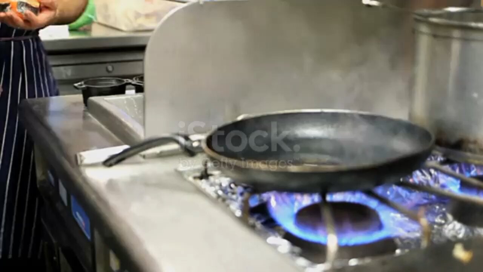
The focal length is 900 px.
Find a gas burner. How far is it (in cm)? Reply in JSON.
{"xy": [342, 213], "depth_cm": 110.6}
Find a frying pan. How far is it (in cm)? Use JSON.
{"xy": [308, 150], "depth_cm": 130.9}
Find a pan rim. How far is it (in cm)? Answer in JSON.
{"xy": [311, 167], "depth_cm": 106.1}
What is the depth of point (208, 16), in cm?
137.5
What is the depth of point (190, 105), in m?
1.39
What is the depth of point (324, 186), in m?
1.06
